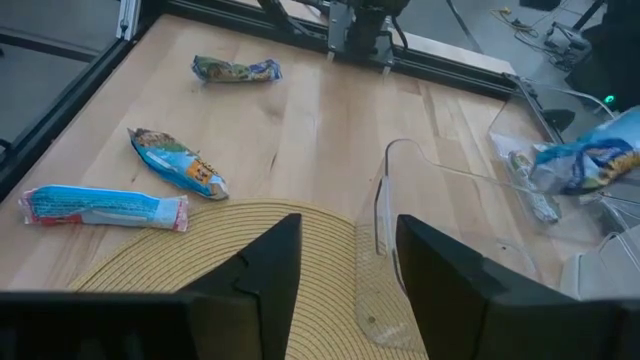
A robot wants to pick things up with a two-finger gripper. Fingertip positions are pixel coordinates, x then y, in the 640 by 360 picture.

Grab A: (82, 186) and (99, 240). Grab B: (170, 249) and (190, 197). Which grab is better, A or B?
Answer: A

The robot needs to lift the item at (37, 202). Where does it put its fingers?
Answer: [[102, 244], [124, 184]]

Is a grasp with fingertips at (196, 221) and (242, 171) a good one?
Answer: No

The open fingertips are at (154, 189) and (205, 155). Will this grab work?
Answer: Yes

